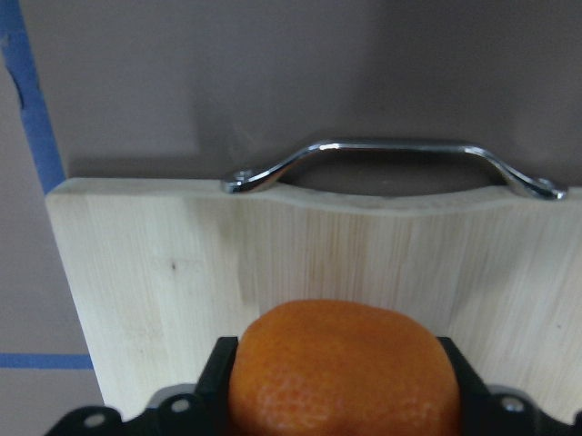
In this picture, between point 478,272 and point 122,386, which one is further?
point 122,386

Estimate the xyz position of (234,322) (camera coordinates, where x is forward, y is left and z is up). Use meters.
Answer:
(0.179, 0.025, -0.043)

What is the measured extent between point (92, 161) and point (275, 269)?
81 millimetres

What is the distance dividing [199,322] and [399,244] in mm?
90

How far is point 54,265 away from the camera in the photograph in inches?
7.17

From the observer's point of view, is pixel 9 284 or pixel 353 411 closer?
pixel 353 411

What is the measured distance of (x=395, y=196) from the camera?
0.516 feet

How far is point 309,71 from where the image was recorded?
0.461ft

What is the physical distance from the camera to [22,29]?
13.8 centimetres

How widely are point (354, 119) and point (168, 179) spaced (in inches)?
2.84

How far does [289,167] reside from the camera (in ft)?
0.490

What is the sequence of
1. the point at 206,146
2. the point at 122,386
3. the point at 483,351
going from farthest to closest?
the point at 122,386, the point at 483,351, the point at 206,146

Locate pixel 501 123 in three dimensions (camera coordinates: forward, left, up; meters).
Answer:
(0.146, -0.072, 0.034)

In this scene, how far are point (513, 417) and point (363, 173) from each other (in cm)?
8.8

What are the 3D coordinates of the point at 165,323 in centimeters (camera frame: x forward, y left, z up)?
(18.1, 5.5, -4.5)

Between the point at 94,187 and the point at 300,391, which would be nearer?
the point at 300,391

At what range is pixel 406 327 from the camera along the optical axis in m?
0.130

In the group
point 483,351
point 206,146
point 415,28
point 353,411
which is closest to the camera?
point 353,411

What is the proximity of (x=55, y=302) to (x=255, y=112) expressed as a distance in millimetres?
129

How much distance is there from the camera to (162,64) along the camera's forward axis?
141 millimetres

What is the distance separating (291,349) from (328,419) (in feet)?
0.070

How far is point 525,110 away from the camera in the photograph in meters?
0.144

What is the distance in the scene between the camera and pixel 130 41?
138 millimetres
